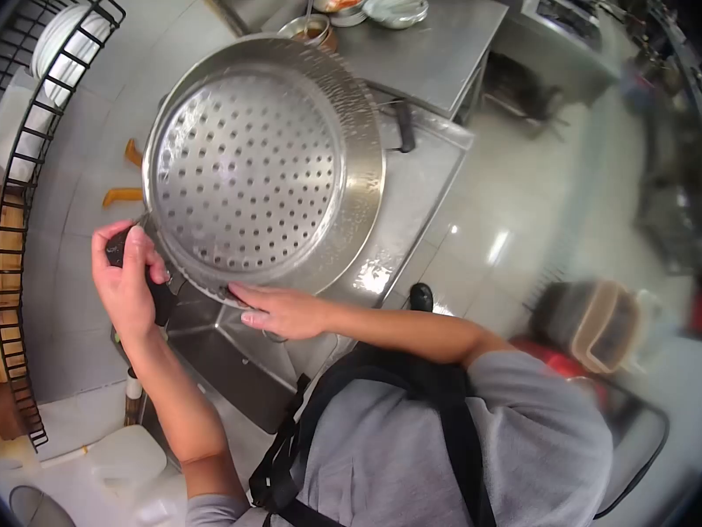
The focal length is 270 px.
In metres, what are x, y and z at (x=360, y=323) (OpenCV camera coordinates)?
(0.012, 0.080, 0.352)

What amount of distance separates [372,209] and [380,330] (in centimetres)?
25.7

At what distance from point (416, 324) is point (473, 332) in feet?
0.270

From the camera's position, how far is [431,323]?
13.74 inches

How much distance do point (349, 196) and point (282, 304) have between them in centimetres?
30.5

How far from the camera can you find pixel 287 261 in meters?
0.532

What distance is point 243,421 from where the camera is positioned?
605 millimetres

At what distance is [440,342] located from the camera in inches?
13.50

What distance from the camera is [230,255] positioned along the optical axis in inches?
17.21

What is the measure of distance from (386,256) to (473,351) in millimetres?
282

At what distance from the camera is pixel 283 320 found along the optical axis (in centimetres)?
33.4

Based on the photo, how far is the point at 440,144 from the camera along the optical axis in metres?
0.542

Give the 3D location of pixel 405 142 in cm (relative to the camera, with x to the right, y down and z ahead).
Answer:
(10.6, -23.1, 47.4)

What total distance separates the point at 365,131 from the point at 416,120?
0.155 metres

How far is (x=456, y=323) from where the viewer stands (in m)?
0.349

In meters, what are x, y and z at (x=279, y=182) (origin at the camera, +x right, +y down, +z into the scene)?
(-0.131, -0.148, 0.470)

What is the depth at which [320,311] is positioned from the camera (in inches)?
13.77
